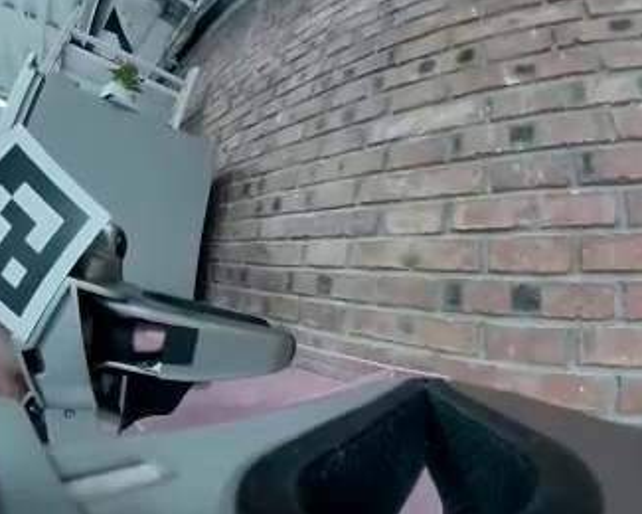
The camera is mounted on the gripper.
1. I want to know how far pixel (605,378) is from the camera. Roughly is fine. Tell me briefly.
From where the picture was taken, pixel (605,378) is about 234 mm away.
2. Depth to pixel (550,271), please. Roughly is fine. Tell me briefly.
From the lens, pixel (550,271) is about 295 mm away.
3. Along the viewing direction, how far away is pixel (611,103)? Roughly is fine. Tell me briefly.
The depth of pixel (611,103) is 240 mm.
4. Could you check which is nearer to the camera, pixel (589,127) or pixel (356,171)? Tell me briefly.
The nearer to the camera, of pixel (589,127) and pixel (356,171), is pixel (589,127).
5. At what distance from the camera does pixel (220,46) appear? Roughly is fine. Tell me briefly.
The camera sees pixel (220,46) at a depth of 1382 mm.
